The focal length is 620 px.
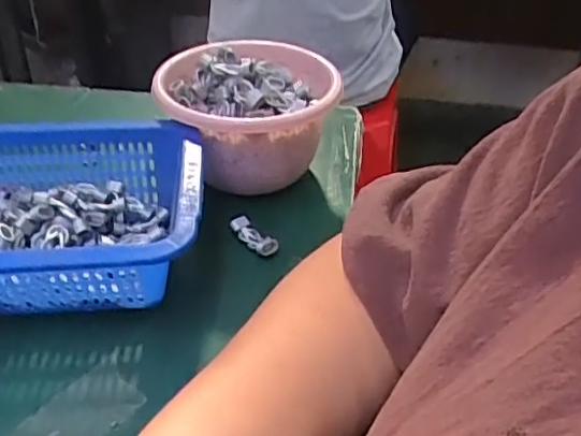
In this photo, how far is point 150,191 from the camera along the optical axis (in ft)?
1.524

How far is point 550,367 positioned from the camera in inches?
7.33

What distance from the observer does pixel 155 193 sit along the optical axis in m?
0.466

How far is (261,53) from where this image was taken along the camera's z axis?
505 millimetres

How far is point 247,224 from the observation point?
46.7 centimetres

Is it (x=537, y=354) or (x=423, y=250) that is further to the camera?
(x=423, y=250)

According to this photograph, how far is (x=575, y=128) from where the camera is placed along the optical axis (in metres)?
0.229

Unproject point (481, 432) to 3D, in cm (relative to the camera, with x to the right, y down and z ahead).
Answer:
(6.0, 6.8, 19.4)

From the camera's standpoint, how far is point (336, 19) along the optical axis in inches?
36.26

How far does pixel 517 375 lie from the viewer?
0.640 feet

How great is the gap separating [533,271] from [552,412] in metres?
0.055

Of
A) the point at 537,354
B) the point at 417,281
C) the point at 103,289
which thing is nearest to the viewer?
the point at 537,354

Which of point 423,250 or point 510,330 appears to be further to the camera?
point 423,250

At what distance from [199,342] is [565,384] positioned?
258 mm

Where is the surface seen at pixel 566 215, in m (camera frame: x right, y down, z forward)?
(0.095, -0.001, 0.213)

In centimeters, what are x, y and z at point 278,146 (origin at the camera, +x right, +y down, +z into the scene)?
(-0.9, -5.4, 46.4)

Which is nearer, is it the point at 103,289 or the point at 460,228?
the point at 460,228

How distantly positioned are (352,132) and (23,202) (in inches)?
12.84

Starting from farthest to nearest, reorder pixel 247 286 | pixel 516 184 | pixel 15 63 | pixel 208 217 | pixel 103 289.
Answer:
1. pixel 15 63
2. pixel 208 217
3. pixel 247 286
4. pixel 103 289
5. pixel 516 184

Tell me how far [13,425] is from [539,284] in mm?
288

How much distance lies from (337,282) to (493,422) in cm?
14.6

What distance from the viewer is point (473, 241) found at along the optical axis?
0.852ft

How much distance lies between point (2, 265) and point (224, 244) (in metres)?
0.168
